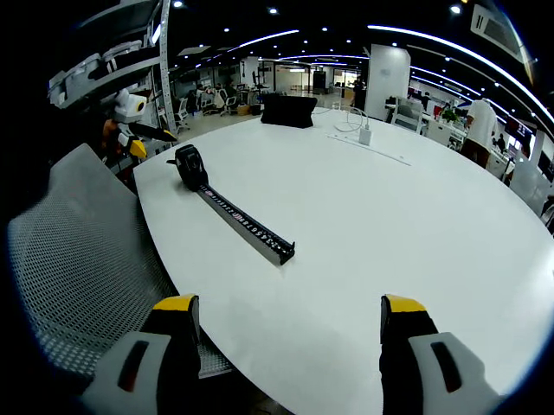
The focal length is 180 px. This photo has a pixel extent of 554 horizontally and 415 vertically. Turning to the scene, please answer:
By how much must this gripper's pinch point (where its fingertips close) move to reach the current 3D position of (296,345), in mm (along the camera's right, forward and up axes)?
(8, 17, -65)

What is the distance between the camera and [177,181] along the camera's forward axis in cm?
38.3

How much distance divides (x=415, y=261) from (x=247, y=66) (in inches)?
246.58

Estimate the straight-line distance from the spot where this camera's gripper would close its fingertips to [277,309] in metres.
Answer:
0.062

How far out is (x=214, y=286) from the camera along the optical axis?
0.627 ft

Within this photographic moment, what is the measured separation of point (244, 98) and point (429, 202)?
497.3 centimetres

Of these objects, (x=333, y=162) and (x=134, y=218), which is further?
(x=333, y=162)

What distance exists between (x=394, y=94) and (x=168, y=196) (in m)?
5.595

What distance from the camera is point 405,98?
2.086 metres

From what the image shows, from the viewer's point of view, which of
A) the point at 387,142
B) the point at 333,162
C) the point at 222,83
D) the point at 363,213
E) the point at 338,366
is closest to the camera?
the point at 338,366

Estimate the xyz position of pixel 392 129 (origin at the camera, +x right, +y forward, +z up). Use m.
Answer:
(0.574, 0.779, 0.442)

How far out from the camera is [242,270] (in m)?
0.210

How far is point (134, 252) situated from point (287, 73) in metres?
6.132

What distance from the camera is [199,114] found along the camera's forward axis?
4150mm

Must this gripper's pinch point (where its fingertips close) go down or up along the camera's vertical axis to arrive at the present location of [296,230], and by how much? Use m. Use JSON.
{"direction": "up", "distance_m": 0.036}

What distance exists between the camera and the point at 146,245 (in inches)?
10.08

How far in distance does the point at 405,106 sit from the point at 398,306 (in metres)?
3.267

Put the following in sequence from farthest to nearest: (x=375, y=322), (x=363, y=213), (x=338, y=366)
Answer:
(x=363, y=213), (x=375, y=322), (x=338, y=366)

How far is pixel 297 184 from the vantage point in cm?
35.0

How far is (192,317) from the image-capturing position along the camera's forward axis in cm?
7.7

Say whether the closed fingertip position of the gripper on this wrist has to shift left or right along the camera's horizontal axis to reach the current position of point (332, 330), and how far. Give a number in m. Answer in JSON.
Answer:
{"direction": "right", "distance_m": 0.045}

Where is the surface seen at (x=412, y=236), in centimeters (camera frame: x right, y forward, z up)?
(20.3, 23.9, -3.8)

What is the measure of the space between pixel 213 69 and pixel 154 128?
5875 millimetres

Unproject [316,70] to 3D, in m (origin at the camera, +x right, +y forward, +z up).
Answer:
(1.062, 4.659, 4.681)

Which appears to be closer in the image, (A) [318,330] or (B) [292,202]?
(A) [318,330]

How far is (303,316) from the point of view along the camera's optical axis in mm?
166

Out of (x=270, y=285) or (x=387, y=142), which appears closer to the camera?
(x=270, y=285)
